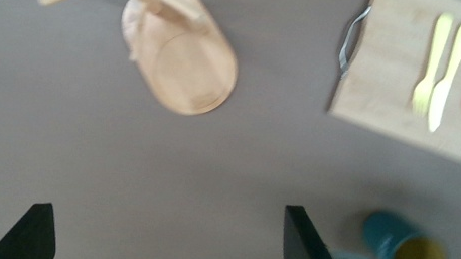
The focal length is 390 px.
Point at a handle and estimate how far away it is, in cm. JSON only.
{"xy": [444, 24], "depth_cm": 59.9}
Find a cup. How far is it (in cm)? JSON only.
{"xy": [410, 254], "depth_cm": 57.3}
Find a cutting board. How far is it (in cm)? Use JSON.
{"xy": [372, 98], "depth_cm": 61.1}
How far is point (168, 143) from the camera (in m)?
0.63
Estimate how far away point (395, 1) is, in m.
0.60
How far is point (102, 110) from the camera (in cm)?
62.3
